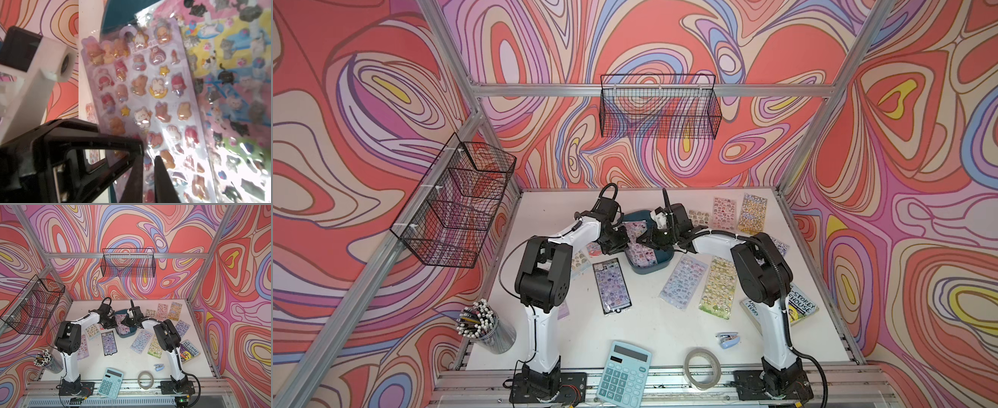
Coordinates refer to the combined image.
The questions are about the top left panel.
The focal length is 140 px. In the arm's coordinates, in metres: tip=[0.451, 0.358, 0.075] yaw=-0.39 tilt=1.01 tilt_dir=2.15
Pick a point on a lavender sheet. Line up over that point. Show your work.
Lavender sheet: at (149, 92)
Where the gripper would land: (195, 145)
Gap right in the picture: about -0.027 m
Gap up in the picture: about 0.044 m
Picture right, in the arm's axes = (cos(yaw), sin(yaw)) = (cos(-0.39), sin(-0.39)) = (0.925, -0.380)
Picture up, in the arm's axes = (-sin(yaw), cos(yaw)) = (0.380, 0.925)
Move = gap right * picture right + gap up * picture up = -0.027 * (0.925, -0.380) + 0.044 * (0.380, 0.925) = (-0.008, 0.051) m
Goal = tip + move = (0.451, 0.358) + (-0.008, 0.051) = (0.443, 0.409) m
Length of the move = sqrt((-0.008)^2 + 0.051^2) = 0.052 m
Lined up to begin with (within 0.02 m)? 0.052 >= 0.02, so no
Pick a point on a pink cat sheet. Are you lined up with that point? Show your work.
Pink cat sheet: at (236, 66)
Where the gripper would land: (195, 145)
Gap right in the picture: about 0.038 m
Gap up in the picture: about 0.061 m
Picture right, in the arm's axes = (cos(yaw), sin(yaw)) = (cos(-0.39), sin(-0.39)) = (0.925, -0.380)
Picture up, in the arm's axes = (-sin(yaw), cos(yaw)) = (0.380, 0.925)
Move = gap right * picture right + gap up * picture up = 0.038 * (0.925, -0.380) + 0.061 * (0.380, 0.925) = (0.058, 0.042) m
Goal = tip + move = (0.451, 0.358) + (0.058, 0.042) = (0.509, 0.400) m
Length of the move = sqrt(0.058^2 + 0.042^2) = 0.072 m
Lined up (within 0.02 m)? 0.072 >= 0.02, so no
